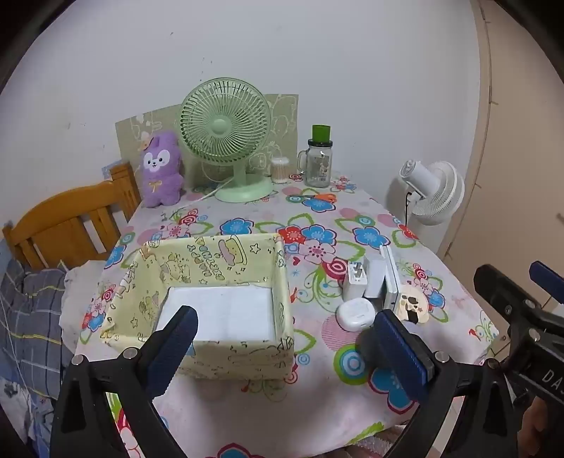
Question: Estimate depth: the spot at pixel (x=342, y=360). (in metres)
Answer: 0.234 m

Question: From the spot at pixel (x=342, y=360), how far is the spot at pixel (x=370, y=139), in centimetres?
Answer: 77.7 cm

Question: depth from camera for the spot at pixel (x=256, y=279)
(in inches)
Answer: 12.1 in

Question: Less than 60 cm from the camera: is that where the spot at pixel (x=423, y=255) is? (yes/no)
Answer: yes

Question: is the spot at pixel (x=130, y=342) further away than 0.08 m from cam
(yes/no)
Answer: yes

